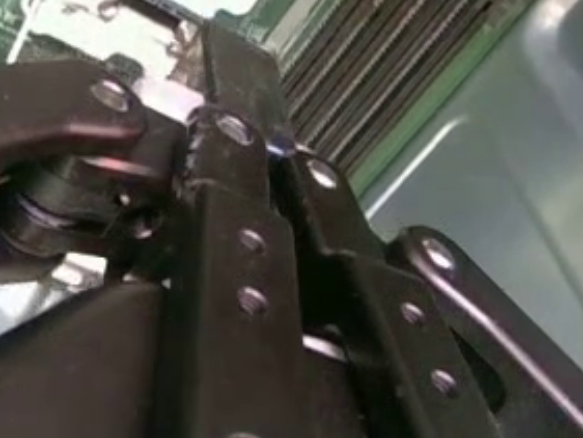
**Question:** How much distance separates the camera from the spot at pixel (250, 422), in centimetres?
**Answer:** About 7.2 cm.

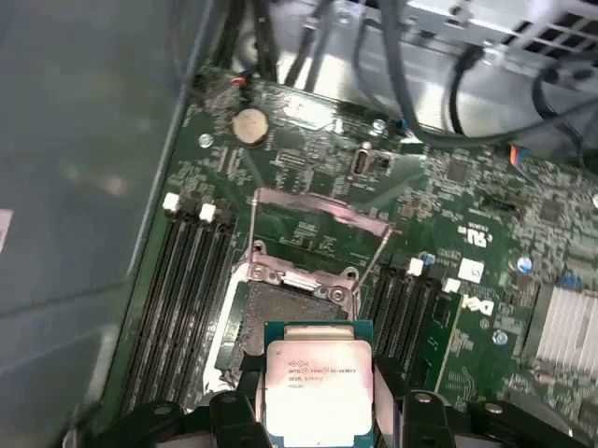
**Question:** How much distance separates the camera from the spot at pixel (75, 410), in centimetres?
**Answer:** About 19.8 cm.

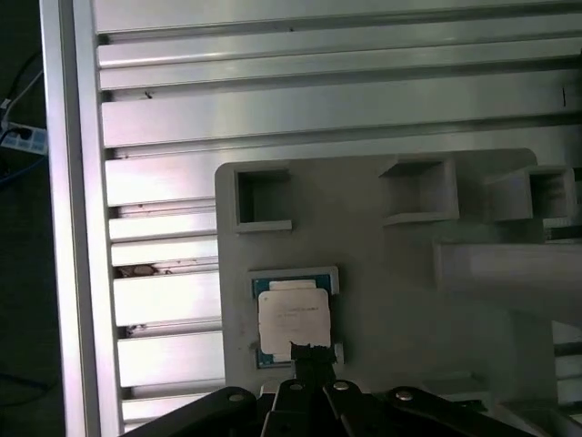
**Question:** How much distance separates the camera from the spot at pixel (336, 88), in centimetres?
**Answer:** About 24.7 cm.

